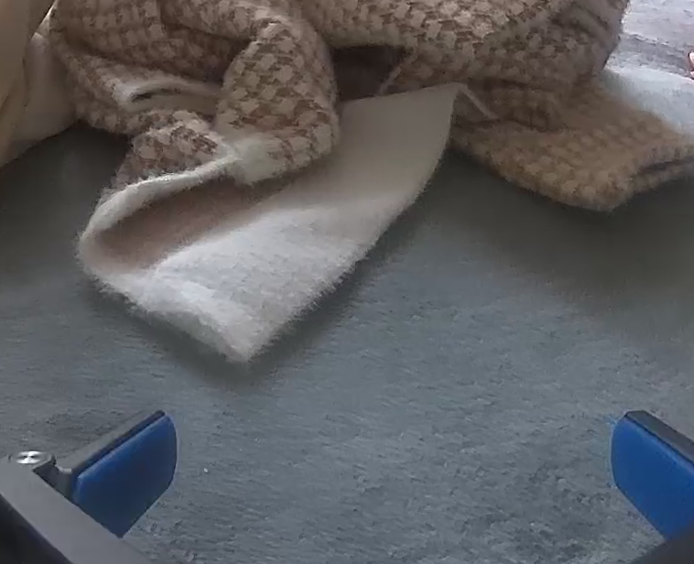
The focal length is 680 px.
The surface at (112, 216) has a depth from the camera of 0.312m.
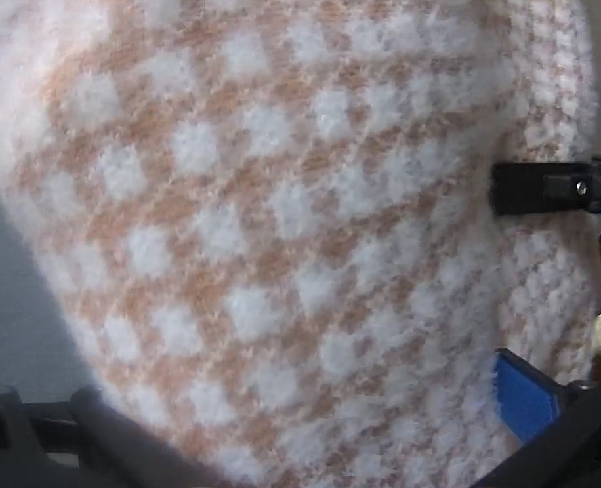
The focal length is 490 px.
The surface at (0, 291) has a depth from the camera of 0.193m.
